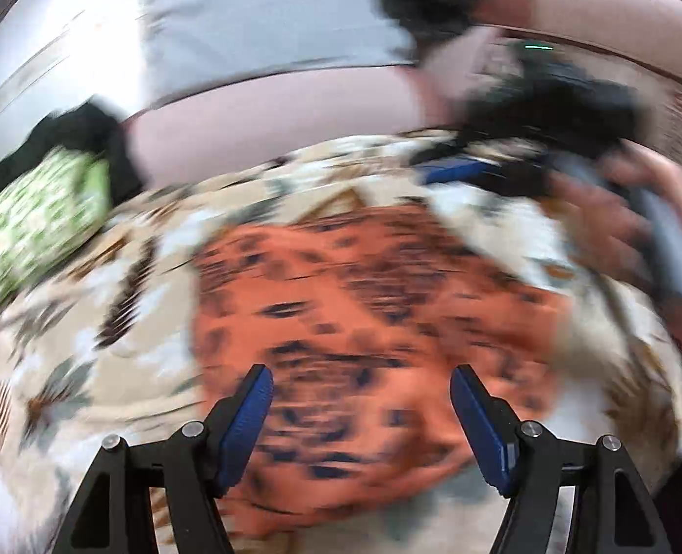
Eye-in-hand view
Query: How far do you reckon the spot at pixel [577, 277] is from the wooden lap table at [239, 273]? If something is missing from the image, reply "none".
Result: none
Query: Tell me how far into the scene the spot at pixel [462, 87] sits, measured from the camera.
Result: In camera coordinates, the spot at pixel [462, 87] has a depth of 61.4 cm.
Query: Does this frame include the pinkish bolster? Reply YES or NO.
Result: YES
